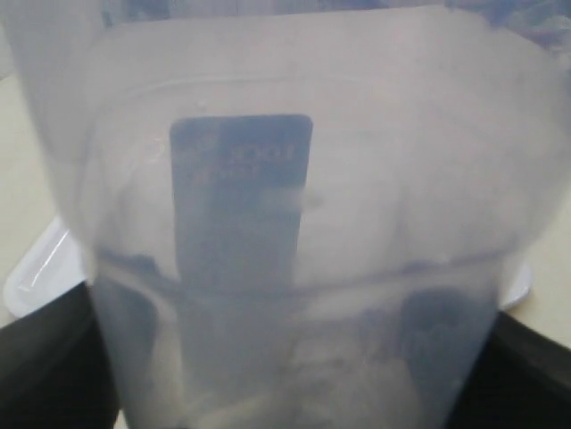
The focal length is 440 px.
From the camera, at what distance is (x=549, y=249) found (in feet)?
0.76

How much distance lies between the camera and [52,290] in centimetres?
22.7

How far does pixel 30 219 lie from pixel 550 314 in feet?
0.98

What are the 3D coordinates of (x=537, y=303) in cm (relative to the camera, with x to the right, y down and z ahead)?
(11.5, 4.9, 20.1)

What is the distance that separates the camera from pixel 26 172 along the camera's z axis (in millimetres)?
343

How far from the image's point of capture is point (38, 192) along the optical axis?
315 mm

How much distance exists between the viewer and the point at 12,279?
233mm

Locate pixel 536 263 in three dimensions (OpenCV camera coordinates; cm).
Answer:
(12.8, 3.5, 22.4)

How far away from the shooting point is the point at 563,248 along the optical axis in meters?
0.23

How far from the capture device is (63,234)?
0.27 metres

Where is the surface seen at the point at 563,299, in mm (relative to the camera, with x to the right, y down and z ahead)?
(127, 48, 202)

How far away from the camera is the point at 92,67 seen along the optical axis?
0.32m

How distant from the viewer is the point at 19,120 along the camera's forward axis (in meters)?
0.43
